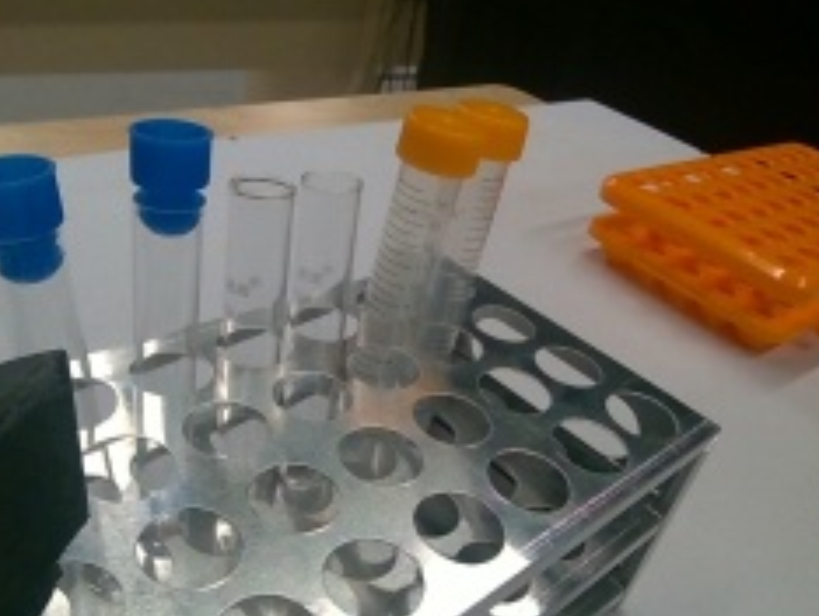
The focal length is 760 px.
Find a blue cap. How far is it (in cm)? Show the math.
Location: (12, 190)
Opposite edges: (3, 155), (26, 282)
Span in the image = sqrt((26 - 3)^2 + (282 - 155)^2) = 129 px
Real span: about 2.3 cm
Depth = focal length * real span / span in the image = 760 * 2.3 / 129 = 13.6 cm
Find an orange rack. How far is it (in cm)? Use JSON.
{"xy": [768, 232], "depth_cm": 39.3}
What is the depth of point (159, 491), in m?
0.146
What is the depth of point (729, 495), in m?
0.295
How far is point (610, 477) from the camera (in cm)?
17.3
